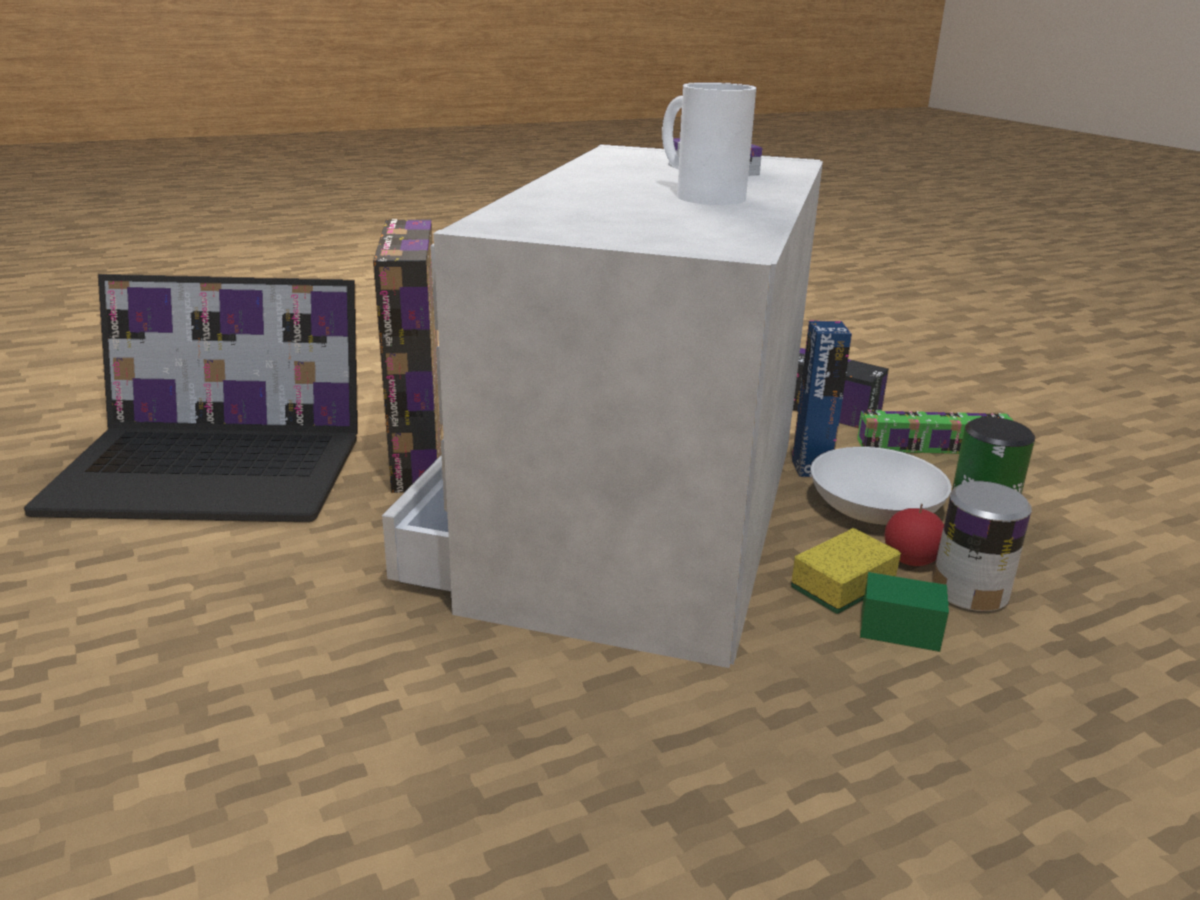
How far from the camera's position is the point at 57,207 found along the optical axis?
2.435 meters

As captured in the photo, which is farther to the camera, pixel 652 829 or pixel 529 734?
pixel 529 734

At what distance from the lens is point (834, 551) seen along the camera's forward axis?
0.976 metres

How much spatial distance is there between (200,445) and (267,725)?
537 mm

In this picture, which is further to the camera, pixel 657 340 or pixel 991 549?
pixel 991 549

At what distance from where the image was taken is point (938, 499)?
1112mm

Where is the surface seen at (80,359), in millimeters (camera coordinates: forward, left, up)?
(1503, 803, 140)

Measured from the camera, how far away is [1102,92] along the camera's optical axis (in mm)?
4106

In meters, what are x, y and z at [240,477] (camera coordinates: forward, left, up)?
(1.142, 0.422, -0.032)

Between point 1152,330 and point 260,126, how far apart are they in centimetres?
305.8

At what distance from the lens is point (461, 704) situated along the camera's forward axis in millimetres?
814

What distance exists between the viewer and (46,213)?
237.3 cm

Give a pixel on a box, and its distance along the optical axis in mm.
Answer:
(820, 392), 1155 mm

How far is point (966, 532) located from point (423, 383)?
0.589 m

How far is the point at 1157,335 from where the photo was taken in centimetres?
173.8

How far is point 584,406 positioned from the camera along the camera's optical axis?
2.613ft

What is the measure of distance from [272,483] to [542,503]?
1.430 ft

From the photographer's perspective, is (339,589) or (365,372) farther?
(365,372)
